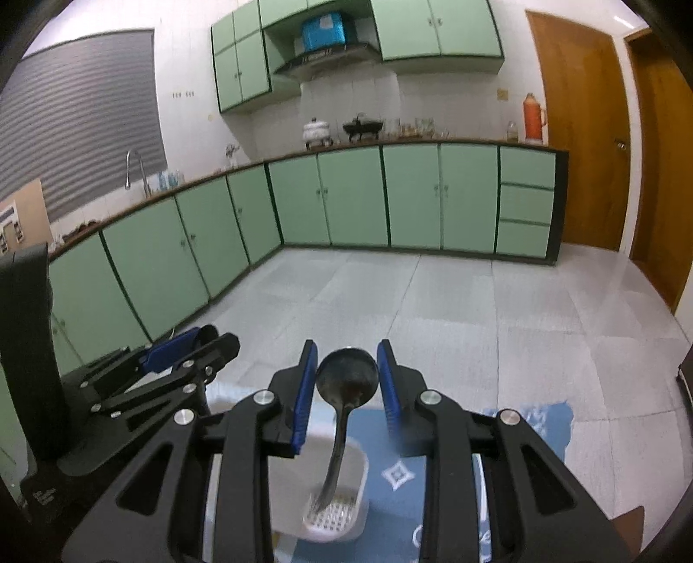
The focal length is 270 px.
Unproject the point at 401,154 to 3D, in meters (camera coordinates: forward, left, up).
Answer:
(1.488, -0.338, 0.797)

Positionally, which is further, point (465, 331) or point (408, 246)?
point (408, 246)

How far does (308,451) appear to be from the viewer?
155mm

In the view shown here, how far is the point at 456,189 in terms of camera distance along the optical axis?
1.46 m

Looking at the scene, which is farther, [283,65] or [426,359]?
[283,65]

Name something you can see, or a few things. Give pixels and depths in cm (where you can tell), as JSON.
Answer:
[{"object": "white holder", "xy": [357, 484]}, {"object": "blue patterned cloth", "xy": [532, 419]}, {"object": "dark metal ladle-like spoon", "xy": [346, 376], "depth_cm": 11.5}]

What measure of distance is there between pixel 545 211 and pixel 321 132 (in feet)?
5.57

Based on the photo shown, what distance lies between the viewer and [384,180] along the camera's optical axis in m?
1.63

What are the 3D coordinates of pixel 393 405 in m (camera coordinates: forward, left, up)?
(0.081, -0.015, -0.041)

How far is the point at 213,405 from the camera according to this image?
0.18 m

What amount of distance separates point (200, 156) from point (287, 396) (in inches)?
95.93

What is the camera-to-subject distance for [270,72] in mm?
1565

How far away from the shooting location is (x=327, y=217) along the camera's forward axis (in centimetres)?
194.8

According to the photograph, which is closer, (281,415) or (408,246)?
(281,415)

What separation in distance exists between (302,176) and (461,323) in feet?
4.87

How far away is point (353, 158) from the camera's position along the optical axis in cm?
162.2

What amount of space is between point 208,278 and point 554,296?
2.07 metres

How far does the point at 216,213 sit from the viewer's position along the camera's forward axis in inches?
60.54
